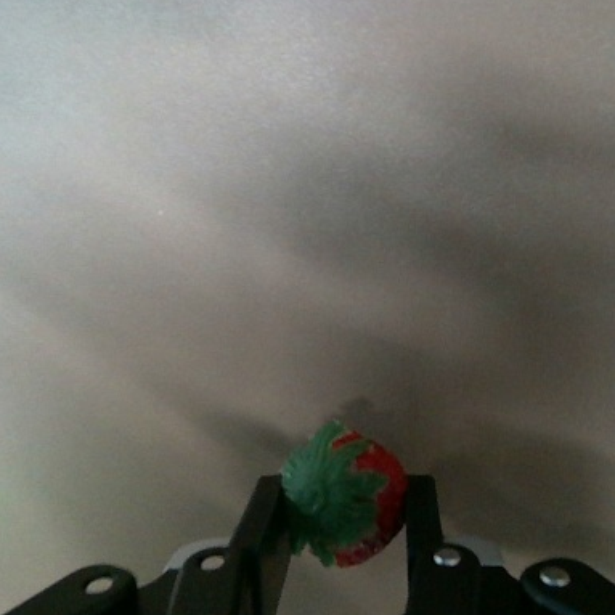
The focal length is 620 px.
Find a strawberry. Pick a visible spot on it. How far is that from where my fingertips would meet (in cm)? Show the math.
Where the fingertips would meet: at (346, 514), depth: about 16.4 cm
Strawberry: at (350, 501), depth: about 14.5 cm
Ahead = object depth - fingertip depth = 14.5 - 16.4 = -1.9 cm
Right of the fingertips: about 0.2 cm
Down from the fingertips: about -1.0 cm
Distance = sqrt(ahead^2 + right^2 + down^2) = sqrt((-1.9)^2 + 0.2^2 + (-1.0)^2) = 2.2 cm
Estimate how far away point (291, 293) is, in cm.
17.9
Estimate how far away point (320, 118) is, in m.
0.170
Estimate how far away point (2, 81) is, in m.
0.221
